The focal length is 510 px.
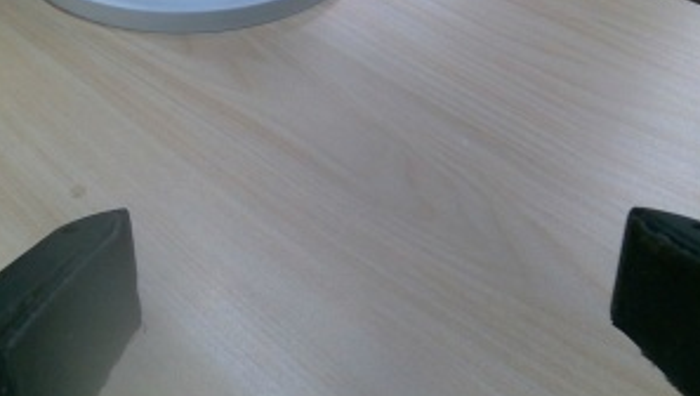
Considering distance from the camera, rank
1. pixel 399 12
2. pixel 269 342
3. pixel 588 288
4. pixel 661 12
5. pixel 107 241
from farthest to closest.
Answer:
pixel 661 12 → pixel 399 12 → pixel 588 288 → pixel 269 342 → pixel 107 241

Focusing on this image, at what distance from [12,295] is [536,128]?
8.79 inches

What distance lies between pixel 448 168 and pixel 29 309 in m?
0.178

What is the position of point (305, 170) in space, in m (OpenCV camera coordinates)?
(-0.019, -0.011, 0.209)

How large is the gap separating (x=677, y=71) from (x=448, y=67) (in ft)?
0.413

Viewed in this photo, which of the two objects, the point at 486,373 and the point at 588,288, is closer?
the point at 486,373

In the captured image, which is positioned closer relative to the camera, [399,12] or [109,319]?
[109,319]

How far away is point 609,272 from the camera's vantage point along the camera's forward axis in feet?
0.638

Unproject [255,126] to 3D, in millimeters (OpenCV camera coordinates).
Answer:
(-41, -31, 222)

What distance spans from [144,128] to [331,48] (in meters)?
0.102

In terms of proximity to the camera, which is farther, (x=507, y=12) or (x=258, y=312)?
(x=507, y=12)

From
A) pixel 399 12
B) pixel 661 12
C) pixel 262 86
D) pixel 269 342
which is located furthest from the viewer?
pixel 661 12

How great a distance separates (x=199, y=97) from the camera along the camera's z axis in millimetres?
230

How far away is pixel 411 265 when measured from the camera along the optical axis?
187 millimetres

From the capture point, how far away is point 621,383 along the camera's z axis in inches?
6.63

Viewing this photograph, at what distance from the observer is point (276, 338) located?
165 millimetres

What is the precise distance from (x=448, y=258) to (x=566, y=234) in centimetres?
5.0

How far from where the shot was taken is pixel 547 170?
0.224m

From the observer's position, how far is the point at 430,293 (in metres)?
0.181

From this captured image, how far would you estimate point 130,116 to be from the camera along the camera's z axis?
218mm

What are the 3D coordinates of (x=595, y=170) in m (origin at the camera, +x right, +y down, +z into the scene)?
(0.106, -0.012, 0.227)

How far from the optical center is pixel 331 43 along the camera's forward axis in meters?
0.265

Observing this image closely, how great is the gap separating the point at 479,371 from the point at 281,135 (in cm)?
12.2
